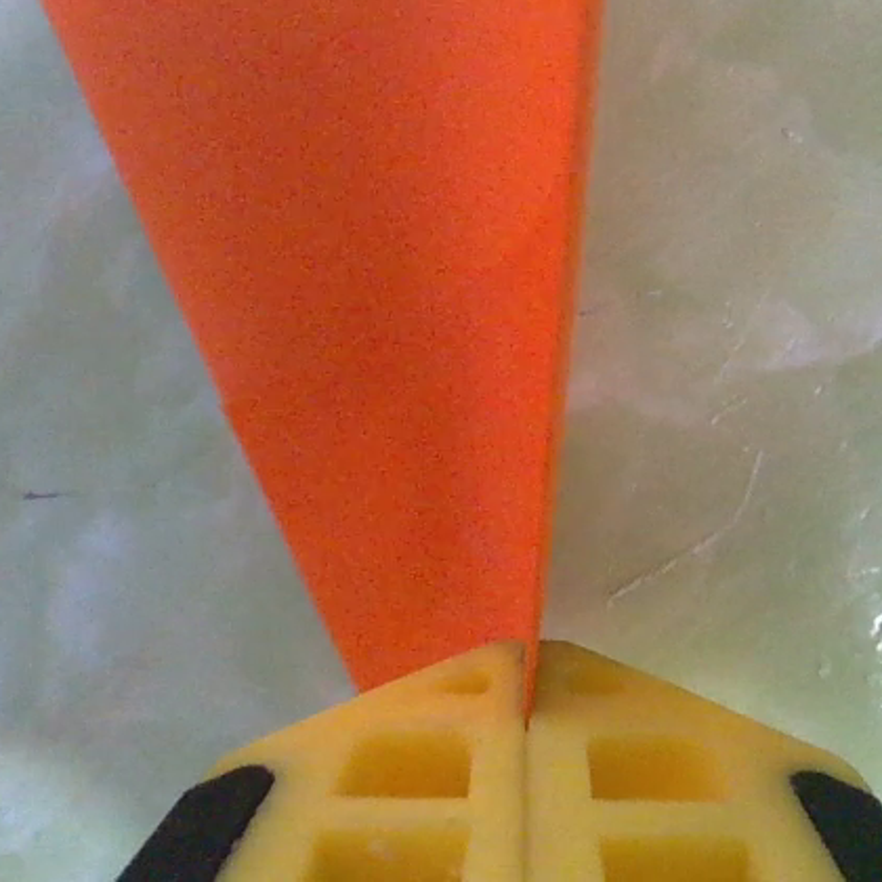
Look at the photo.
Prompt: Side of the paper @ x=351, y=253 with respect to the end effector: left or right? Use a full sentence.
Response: To reach the paper @ x=351, y=253, the hand has to go left.

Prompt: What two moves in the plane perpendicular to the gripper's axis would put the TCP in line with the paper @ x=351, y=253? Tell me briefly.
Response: You'd move 0.9 in to the left and 1.4 in up.

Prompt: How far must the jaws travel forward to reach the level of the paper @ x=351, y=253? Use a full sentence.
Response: Moving straight along its axis, the tool tip reaches the level of the paper @ x=351, y=253 after 1.1 in.

